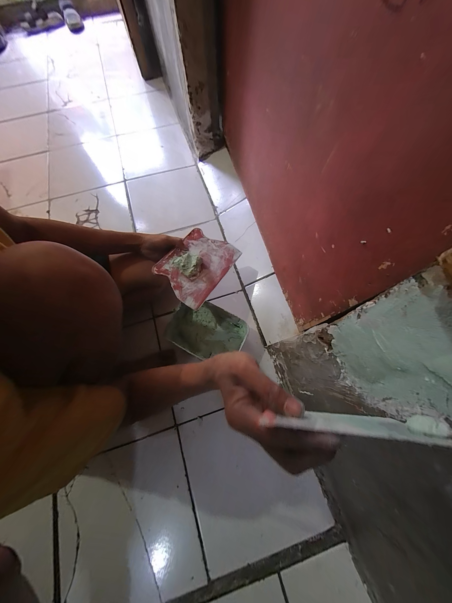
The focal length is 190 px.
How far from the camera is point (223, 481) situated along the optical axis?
17.65 inches

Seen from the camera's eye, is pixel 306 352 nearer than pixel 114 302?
No

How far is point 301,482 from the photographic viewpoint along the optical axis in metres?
0.44

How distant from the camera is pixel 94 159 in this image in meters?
0.97

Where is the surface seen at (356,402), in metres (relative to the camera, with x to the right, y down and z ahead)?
(0.162, 0.126, 0.236)

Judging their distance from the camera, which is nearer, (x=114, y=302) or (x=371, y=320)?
(x=371, y=320)

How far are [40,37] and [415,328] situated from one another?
8.129ft

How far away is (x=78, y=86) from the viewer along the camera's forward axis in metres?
1.06

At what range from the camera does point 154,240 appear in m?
0.46

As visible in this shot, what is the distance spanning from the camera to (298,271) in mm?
412

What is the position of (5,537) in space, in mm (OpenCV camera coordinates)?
(-485, 518, 417)

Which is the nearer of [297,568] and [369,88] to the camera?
[369,88]

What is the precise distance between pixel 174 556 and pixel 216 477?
0.17 m

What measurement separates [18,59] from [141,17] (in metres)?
1.16

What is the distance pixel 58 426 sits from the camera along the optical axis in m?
0.20

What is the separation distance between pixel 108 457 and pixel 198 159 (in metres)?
1.04

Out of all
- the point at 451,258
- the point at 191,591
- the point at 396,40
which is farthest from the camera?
the point at 191,591

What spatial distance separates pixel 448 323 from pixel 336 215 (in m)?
0.21

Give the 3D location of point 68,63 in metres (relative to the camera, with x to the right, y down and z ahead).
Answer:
(-0.928, -1.404, 1.119)

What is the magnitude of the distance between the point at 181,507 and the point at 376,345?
1.838 feet

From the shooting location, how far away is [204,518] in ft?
1.41

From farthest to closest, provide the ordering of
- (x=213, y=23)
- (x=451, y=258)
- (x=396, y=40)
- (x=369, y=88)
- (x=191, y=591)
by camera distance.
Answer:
(x=213, y=23) → (x=191, y=591) → (x=369, y=88) → (x=396, y=40) → (x=451, y=258)

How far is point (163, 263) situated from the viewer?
0.45 m
